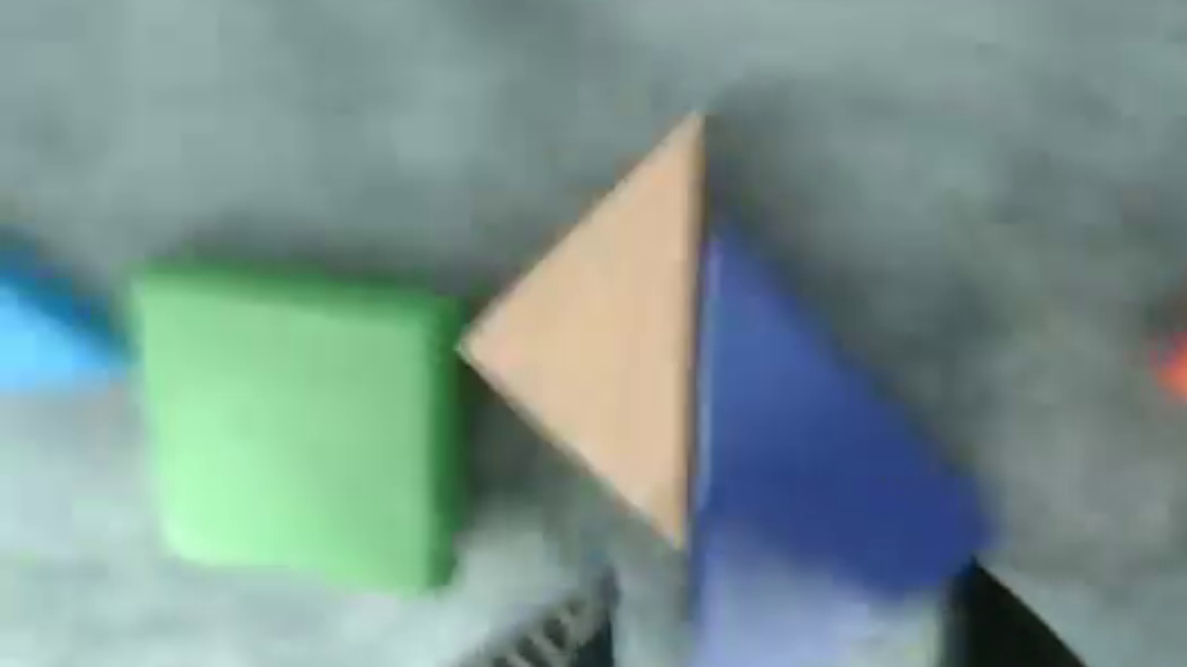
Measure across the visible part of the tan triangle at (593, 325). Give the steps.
True span: about 2.3 cm
Opposite edges: (476, 320), (695, 331)
Apparent span = sqrt((695 - 476)^2 + (331 - 320)^2) = 219 px
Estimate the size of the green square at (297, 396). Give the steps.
True span: about 3.3 cm
Opposite edges: (291, 565), (303, 264)
Apparent span = sqrt((303 - 291)^2 + (565 - 264)^2) = 301 px
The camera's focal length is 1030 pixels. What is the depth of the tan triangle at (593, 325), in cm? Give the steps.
Distance from the camera = focal length * true span / apparent span = 1030 * 2.3 / 219 = 10.8 cm
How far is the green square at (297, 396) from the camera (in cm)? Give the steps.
Distance from the camera = focal length * true span / apparent span = 1030 * 3.3 / 301 = 11.3 cm
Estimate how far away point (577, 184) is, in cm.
10.5
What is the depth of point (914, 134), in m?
0.102
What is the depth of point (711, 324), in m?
0.107
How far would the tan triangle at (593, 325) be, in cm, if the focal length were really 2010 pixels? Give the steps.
Distance from the camera = focal length * true span / apparent span = 2010 * 2.3 / 219 = 21.1 cm
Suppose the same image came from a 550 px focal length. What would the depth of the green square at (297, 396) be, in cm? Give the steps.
Distance from the camera = focal length * true span / apparent span = 550 * 3.3 / 301 = 6.0 cm
